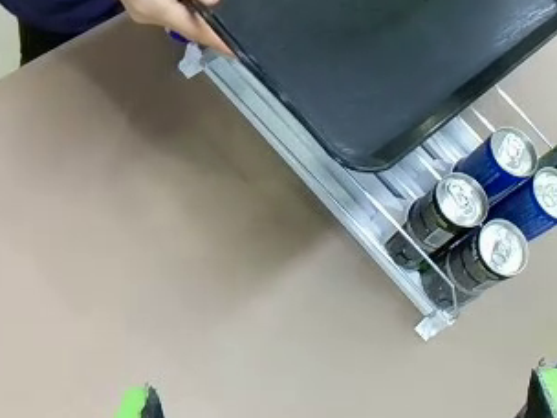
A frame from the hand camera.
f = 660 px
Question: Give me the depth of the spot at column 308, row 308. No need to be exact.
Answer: 62 centimetres.

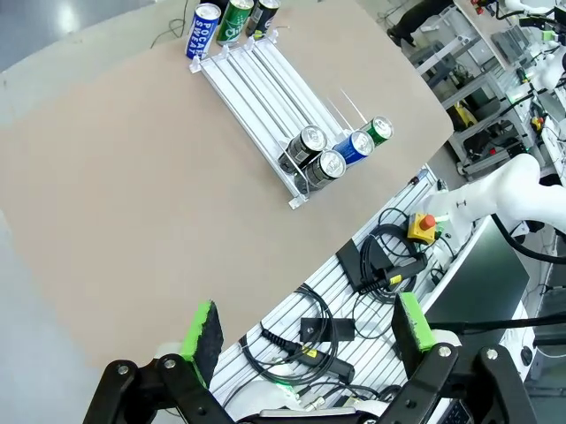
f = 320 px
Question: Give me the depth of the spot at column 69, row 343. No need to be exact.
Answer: 49 centimetres.

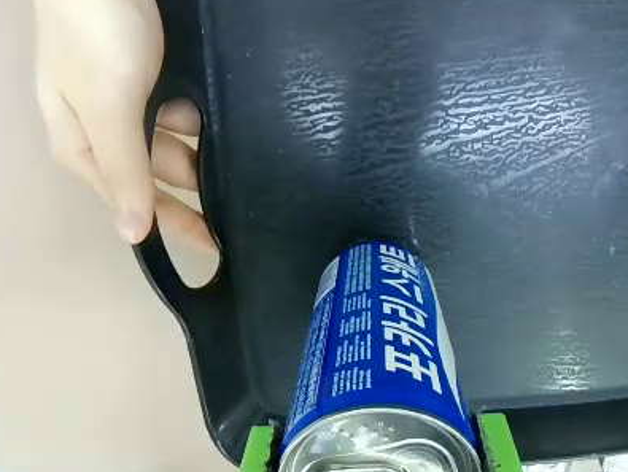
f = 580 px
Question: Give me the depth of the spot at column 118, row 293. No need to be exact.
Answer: 49 centimetres.

